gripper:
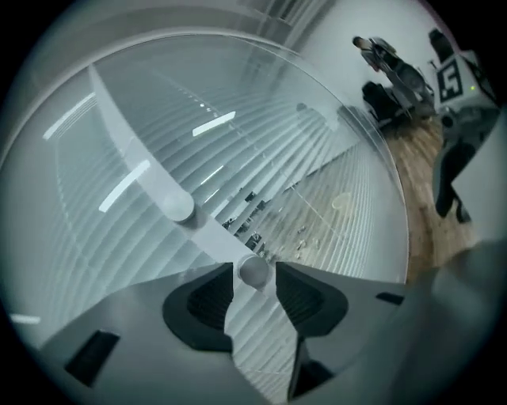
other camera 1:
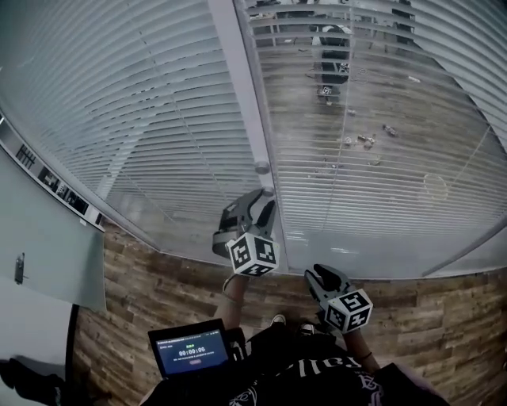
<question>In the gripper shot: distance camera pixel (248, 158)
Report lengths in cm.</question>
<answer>21</answer>
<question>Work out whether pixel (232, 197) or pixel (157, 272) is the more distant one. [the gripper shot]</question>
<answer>pixel (232, 197)</answer>
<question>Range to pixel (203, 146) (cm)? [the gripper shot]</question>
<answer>18</answer>
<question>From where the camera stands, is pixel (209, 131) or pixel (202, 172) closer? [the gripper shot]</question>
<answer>pixel (202, 172)</answer>
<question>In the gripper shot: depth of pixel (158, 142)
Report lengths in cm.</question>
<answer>15</answer>
